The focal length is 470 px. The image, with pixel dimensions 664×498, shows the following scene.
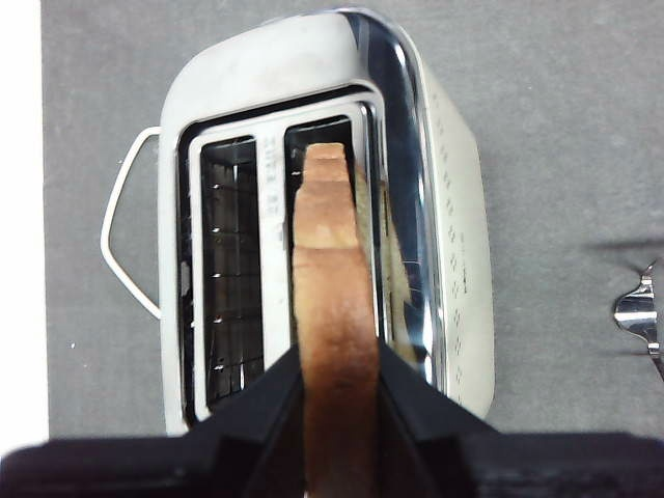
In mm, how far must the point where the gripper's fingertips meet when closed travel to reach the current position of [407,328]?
83

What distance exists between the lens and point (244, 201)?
0.945ft

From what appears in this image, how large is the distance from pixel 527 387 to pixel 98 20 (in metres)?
0.614

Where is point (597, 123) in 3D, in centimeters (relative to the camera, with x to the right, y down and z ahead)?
(18.2, -8.9, 33.5)

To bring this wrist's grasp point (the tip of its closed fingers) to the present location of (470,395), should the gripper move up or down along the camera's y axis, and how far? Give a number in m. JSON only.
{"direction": "down", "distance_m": 0.049}

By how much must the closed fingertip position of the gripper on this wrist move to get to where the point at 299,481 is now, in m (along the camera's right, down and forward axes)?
(-0.009, 0.019, -0.024)

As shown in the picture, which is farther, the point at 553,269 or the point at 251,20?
the point at 251,20

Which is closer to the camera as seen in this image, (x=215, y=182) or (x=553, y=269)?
(x=215, y=182)

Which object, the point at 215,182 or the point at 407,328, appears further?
the point at 215,182

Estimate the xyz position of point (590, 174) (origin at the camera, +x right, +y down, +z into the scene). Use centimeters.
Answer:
(17.8, -5.3, 33.6)

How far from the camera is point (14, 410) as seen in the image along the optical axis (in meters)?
0.547

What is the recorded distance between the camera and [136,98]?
0.537 m

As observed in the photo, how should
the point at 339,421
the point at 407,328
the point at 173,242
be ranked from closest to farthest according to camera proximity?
1. the point at 339,421
2. the point at 407,328
3. the point at 173,242

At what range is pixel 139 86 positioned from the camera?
1.756 feet

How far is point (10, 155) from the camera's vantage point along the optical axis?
573 mm

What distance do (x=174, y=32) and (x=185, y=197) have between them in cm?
33.9

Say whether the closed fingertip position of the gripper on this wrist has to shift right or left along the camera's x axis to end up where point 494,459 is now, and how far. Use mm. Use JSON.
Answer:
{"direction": "right", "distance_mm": 17}

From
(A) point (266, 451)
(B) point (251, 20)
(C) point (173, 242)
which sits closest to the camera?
(A) point (266, 451)

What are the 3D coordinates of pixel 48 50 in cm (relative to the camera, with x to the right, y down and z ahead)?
(-37.6, -25.7, 60.9)

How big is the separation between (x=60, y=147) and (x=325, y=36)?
49.9 cm

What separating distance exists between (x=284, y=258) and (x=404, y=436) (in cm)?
16.1

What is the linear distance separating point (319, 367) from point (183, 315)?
0.185 meters

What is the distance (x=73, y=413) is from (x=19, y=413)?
58mm

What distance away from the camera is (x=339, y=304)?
9.3 centimetres

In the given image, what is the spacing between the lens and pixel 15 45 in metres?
0.589

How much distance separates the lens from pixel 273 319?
0.238m

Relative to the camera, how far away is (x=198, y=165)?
260 millimetres
